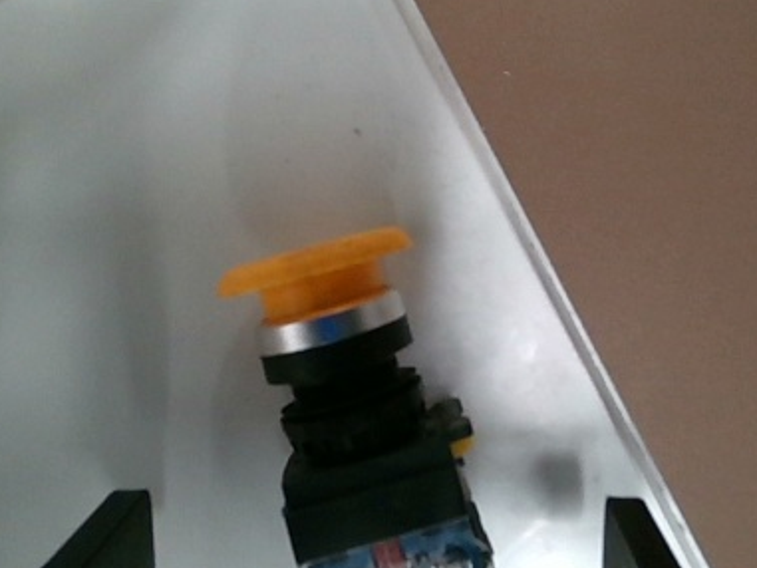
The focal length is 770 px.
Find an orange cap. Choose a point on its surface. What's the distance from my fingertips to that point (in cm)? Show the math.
Where the fingertips would meet: at (385, 515), depth ~ 16.4 cm
Orange cap: at (318, 281), depth ~ 14.3 cm
Ahead = object depth - fingertip depth = 14.3 - 16.4 = -2.1 cm
Right of the fingertips ~ -1.1 cm
Down from the fingertips ~ -5.1 cm
Distance = sqrt(ahead**2 + right**2 + down**2) = sqrt((-2.1)**2 + (-1.1)**2 + (-5.1)**2) = 5.6 cm
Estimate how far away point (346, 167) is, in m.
0.173
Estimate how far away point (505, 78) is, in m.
0.384
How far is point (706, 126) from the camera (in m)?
0.384
